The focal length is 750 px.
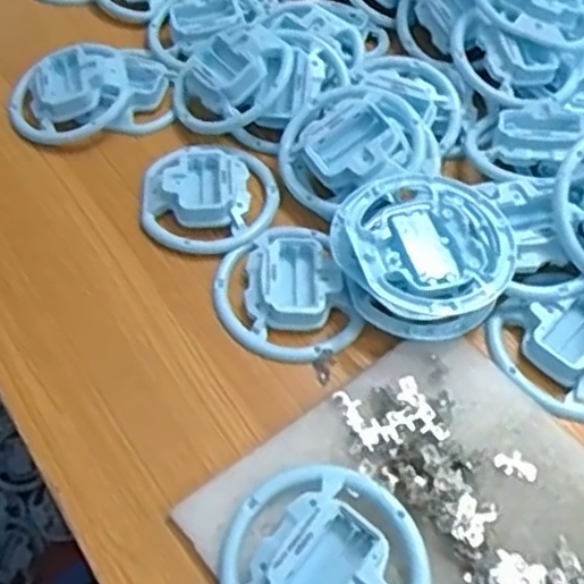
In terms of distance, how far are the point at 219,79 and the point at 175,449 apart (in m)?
0.281

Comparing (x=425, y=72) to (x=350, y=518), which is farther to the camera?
(x=425, y=72)

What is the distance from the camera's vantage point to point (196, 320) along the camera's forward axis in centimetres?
49.4

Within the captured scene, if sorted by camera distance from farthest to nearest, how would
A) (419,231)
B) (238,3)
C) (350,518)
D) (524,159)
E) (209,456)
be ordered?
(238,3) → (524,159) → (419,231) → (209,456) → (350,518)

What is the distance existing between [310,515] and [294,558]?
0.022 metres

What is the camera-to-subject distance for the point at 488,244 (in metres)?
0.492

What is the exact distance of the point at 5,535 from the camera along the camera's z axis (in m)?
1.050

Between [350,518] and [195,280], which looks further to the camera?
[195,280]

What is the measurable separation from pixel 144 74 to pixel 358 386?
314mm

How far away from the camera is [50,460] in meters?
0.437

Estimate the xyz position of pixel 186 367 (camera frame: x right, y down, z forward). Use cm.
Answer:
(-6.7, 4.7, 47.6)

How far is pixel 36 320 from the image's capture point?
48.5 centimetres

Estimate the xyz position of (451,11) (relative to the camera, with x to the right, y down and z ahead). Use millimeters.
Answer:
(135, -236, 626)

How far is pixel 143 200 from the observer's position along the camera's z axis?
0.535m

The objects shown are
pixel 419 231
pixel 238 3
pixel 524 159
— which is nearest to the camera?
pixel 419 231

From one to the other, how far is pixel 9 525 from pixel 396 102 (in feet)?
2.751

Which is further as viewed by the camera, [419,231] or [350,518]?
[419,231]

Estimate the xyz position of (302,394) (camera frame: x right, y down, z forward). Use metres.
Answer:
(0.005, 0.061, 0.471)

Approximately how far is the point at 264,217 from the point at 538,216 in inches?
7.28

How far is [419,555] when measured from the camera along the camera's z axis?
40.9 centimetres

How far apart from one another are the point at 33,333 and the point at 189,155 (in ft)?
0.559

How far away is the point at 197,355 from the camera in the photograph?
1.581 ft

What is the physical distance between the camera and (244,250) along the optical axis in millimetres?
521
